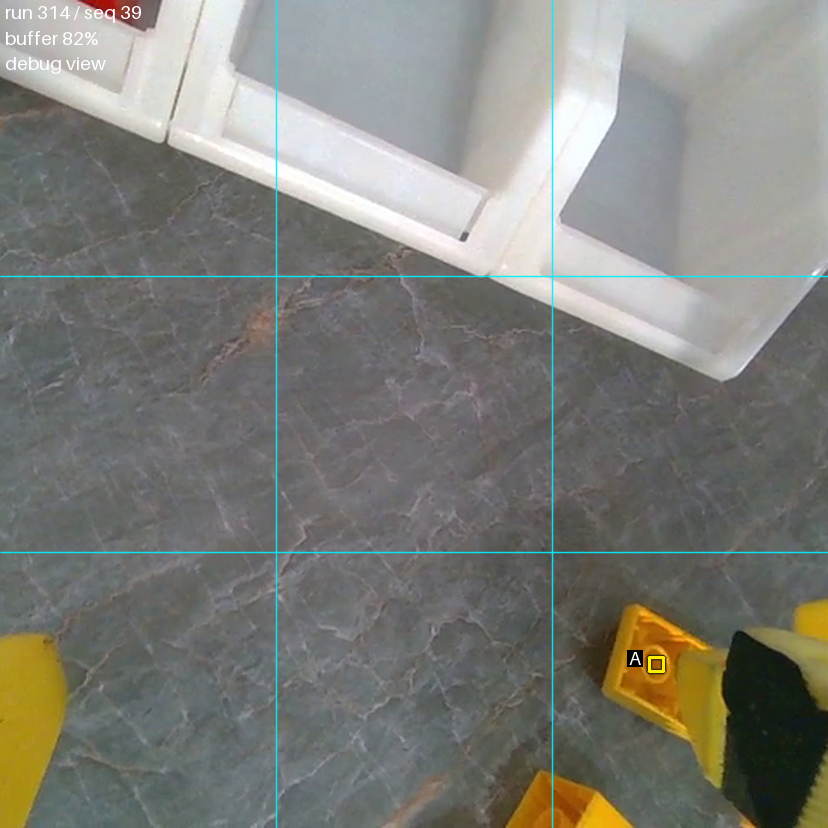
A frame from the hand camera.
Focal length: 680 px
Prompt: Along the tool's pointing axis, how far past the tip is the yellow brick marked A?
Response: Close to 11.6 cm.

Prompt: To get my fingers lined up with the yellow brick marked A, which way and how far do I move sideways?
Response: It comes to 9.9 cm right.

